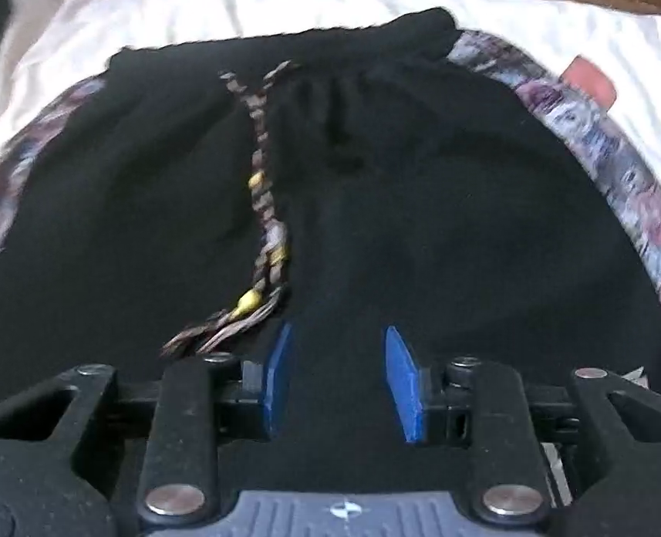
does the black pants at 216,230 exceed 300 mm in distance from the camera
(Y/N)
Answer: Y
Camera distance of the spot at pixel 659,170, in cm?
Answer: 38.2 cm
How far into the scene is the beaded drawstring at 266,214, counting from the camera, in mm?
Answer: 393 mm
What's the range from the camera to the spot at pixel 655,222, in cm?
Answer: 35.1 cm
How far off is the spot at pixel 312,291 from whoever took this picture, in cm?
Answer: 37.4 cm
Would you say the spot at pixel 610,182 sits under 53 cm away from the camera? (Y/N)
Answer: Y
